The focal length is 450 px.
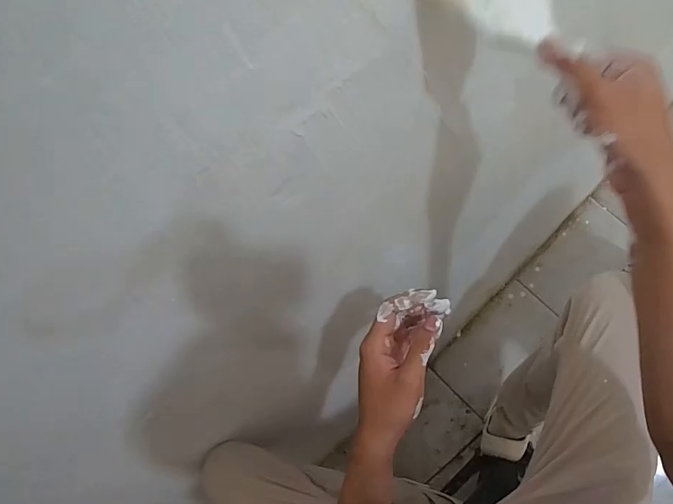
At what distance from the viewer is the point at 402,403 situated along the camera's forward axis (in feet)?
1.158

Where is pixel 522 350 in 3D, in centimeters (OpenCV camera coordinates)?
(43.5, 24.2, 99.1)

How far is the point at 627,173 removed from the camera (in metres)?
0.223

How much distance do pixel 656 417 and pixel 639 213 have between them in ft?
0.563

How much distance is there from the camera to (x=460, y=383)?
101.0cm

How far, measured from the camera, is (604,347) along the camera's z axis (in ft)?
1.389

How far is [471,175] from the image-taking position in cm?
54.8

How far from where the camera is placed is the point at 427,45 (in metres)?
0.337

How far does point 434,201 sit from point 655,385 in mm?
341

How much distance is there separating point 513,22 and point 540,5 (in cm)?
2.9

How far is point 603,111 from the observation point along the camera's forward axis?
0.213 meters

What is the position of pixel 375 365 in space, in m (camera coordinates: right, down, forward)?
(0.030, 0.095, 0.367)

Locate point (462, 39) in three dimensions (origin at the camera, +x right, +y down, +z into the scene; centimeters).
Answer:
(10.2, -18.6, 35.0)

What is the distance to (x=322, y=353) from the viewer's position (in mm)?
620

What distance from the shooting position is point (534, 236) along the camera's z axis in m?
0.937
